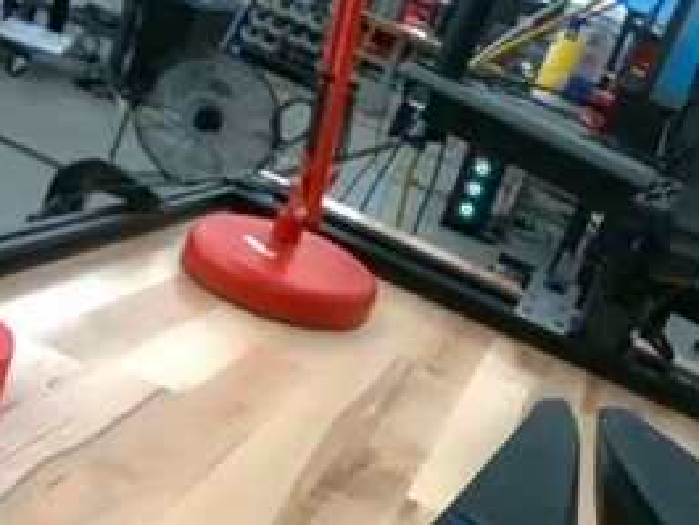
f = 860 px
Depth-wise, of the spot at pixel (93,244) and the spot at pixel (188,141), the nearer is the spot at pixel (93,244).
In this image, the depth of the spot at pixel (64,502) is roughly 0.380 m.
Of the spot at pixel (101,91) and the spot at pixel (631,457), the more remote from the camera is the spot at pixel (101,91).
